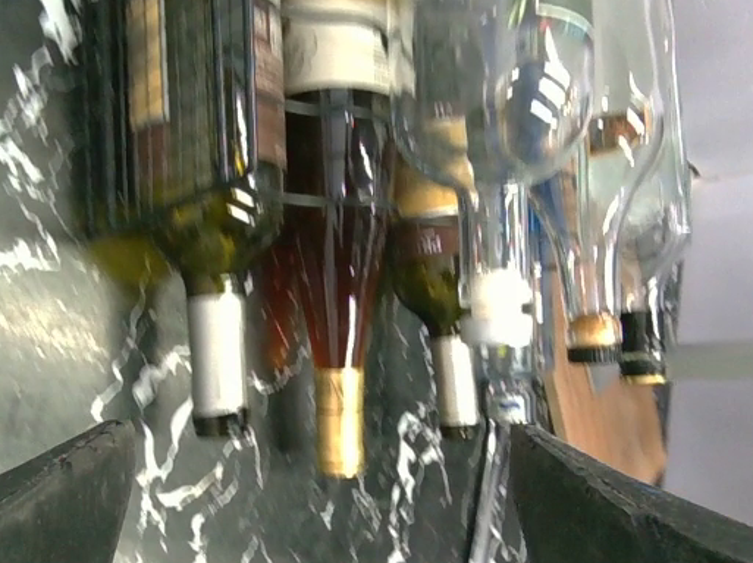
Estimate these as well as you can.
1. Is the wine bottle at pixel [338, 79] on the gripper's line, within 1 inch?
No
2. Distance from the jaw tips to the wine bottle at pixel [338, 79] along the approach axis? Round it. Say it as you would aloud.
Ten inches
